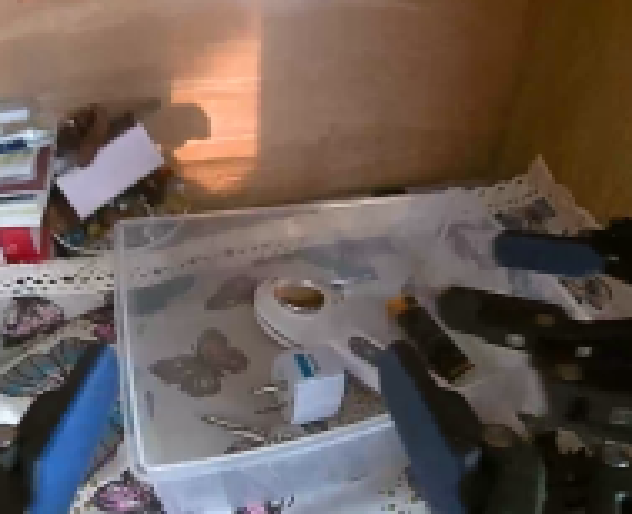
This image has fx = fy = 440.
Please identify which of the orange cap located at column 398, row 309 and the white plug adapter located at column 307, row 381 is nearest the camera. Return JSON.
{"answer": "white plug adapter"}
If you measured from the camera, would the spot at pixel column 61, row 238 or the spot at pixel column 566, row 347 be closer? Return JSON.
{"answer": "spot at pixel column 566, row 347"}
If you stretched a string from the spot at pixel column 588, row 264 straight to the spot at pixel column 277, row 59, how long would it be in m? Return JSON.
{"answer_m": 0.288}
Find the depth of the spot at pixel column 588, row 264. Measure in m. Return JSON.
{"answer_m": 0.170}
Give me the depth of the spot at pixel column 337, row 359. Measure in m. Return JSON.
{"answer_m": 0.231}
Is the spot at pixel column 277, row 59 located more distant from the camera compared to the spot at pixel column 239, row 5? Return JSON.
{"answer": true}
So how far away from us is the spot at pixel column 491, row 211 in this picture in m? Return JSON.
{"answer_m": 0.447}
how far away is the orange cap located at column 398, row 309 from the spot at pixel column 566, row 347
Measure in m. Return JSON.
{"answer_m": 0.187}
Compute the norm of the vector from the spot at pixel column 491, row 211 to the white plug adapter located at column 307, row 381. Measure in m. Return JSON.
{"answer_m": 0.327}
